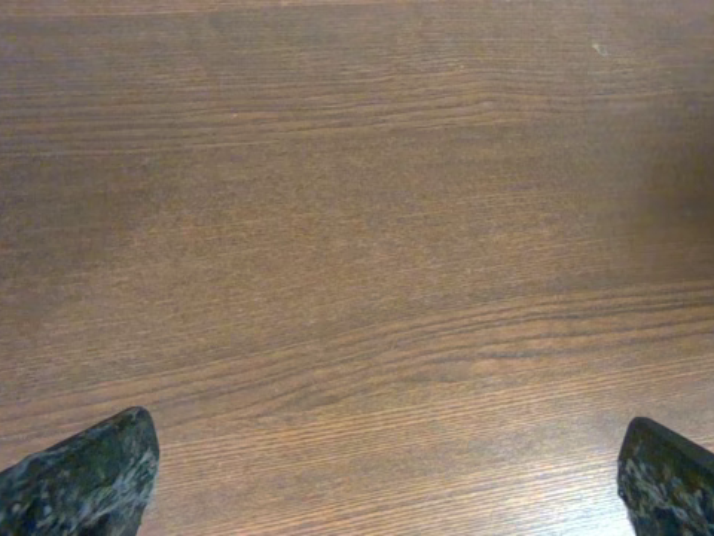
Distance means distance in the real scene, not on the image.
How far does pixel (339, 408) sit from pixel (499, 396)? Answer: 96 millimeters.
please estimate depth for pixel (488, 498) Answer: 272 millimeters.
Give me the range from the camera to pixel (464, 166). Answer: 325 millimeters.
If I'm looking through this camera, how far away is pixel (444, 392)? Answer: 286 millimeters.
